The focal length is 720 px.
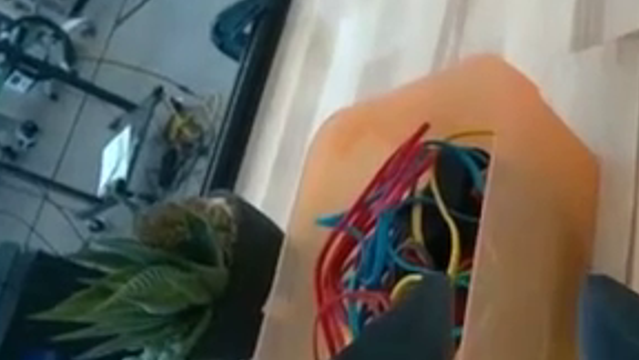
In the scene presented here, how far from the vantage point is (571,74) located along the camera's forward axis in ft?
1.034

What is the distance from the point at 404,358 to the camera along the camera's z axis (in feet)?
0.248

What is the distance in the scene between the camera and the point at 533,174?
0.250 m

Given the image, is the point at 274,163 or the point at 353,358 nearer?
the point at 353,358

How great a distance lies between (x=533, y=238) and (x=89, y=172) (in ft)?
12.264

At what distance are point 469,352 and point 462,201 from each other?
90 millimetres

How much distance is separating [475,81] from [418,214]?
2.33 inches

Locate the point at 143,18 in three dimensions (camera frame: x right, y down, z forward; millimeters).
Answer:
(-1006, -947, 4480)

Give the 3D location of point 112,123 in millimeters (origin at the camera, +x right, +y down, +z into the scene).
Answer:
(-1011, -284, 3850)

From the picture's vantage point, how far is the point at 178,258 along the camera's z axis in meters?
0.384

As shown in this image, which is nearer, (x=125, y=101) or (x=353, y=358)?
(x=353, y=358)

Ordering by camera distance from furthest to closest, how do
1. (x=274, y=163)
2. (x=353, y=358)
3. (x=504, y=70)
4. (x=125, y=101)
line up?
(x=125, y=101), (x=274, y=163), (x=504, y=70), (x=353, y=358)

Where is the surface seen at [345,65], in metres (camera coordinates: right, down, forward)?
(0.020, -0.079, 0.504)

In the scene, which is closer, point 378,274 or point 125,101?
point 378,274

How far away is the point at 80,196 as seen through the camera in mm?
3635

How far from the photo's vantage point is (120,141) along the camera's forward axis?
3494 mm

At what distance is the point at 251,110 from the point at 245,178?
63mm

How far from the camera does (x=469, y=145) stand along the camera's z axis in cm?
31.2

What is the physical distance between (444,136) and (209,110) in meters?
2.869

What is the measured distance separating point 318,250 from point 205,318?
0.270ft

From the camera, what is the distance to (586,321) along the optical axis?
0.306ft

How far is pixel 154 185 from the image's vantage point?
329.5 cm

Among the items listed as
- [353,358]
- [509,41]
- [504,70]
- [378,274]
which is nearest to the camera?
[353,358]
